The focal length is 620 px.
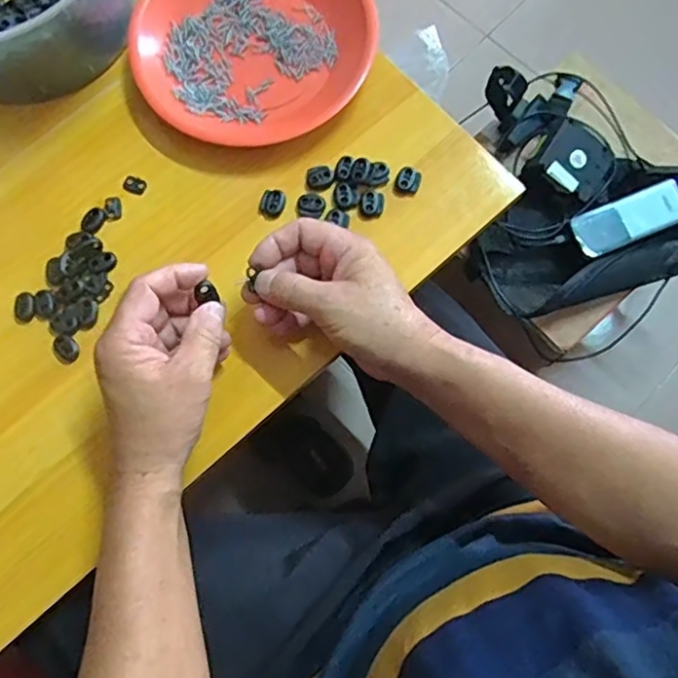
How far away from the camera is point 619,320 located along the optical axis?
100.9cm

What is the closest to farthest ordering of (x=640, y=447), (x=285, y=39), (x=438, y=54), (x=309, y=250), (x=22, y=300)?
(x=640, y=447), (x=309, y=250), (x=22, y=300), (x=285, y=39), (x=438, y=54)

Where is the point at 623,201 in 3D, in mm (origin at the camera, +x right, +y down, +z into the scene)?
(340, -164, 741)

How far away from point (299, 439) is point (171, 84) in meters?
0.560

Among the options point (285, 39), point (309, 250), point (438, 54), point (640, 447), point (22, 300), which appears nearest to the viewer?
point (640, 447)

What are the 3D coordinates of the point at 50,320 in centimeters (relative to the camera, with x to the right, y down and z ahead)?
(-21.9, -1.4, 47.1)

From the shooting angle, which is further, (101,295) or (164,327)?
(101,295)

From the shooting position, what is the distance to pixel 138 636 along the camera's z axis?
0.346 metres

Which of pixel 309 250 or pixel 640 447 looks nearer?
pixel 640 447

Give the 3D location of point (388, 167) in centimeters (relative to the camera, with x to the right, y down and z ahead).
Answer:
(3.9, -13.6, 49.2)

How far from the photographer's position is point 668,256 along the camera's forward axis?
727 millimetres

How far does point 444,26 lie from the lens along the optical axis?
114.3 cm

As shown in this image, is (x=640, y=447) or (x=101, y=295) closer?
(x=640, y=447)

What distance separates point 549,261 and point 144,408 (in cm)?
53.8

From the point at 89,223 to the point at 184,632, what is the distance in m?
0.308

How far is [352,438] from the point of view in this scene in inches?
37.92

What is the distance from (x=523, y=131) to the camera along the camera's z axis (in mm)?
790

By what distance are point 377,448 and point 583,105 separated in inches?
21.72

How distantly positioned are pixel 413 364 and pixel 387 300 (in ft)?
0.144

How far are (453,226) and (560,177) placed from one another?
325 millimetres

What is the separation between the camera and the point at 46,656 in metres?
0.465

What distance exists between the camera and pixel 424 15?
117.1cm

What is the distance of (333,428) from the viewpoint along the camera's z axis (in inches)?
37.82
